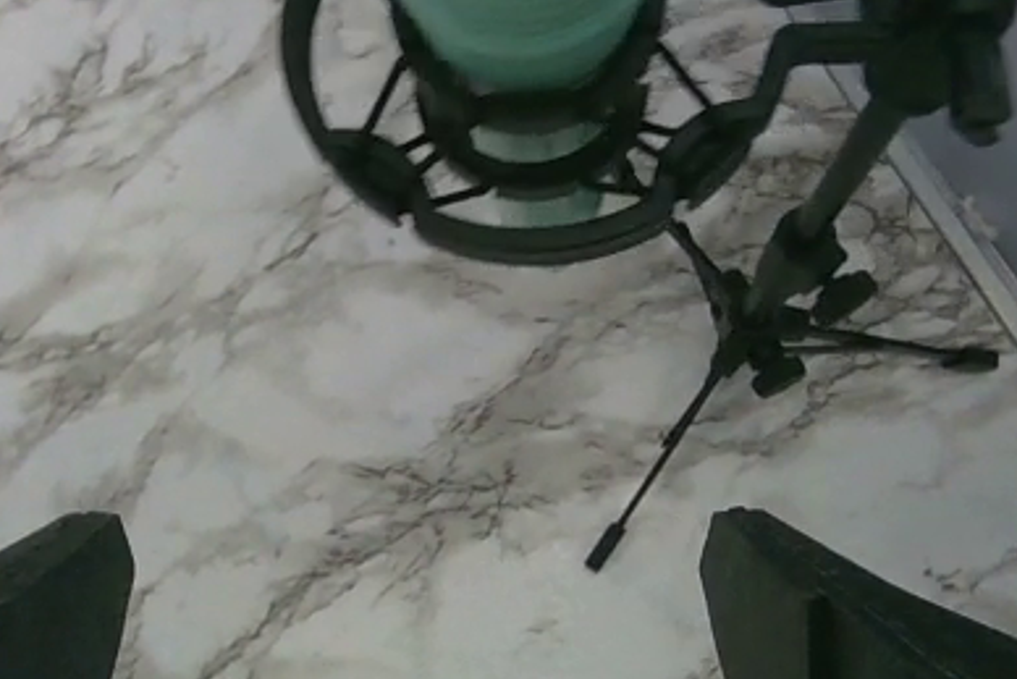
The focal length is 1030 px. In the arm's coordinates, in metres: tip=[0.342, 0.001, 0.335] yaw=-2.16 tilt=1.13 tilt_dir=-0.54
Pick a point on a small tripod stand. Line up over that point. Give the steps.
Small tripod stand: at (939, 56)
Where the gripper would land: (521, 629)
Offset right in the picture ≈ 0.097 m
Offset up in the picture ≈ 0.095 m
Picture right, in the arm's axes = (cos(yaw), sin(yaw)) = (cos(-2.16), sin(-2.16)) = (-0.556, -0.831)
Picture up, in the arm's axes = (-sin(yaw), cos(yaw)) = (0.831, -0.556)
Move = offset right × picture right + offset up × picture up = 0.097 × (-0.556, -0.831) + 0.095 × (0.831, -0.556) = (0.025, -0.133) m
New position = tip + move = (0.342, 0.001) + (0.025, -0.133) = (0.367, -0.132) m
Distance to move = √(0.025² + (-0.133)²) = 0.135 m
Lined up already (within 0.02 m)? 0.135 ≥ 0.02, so no
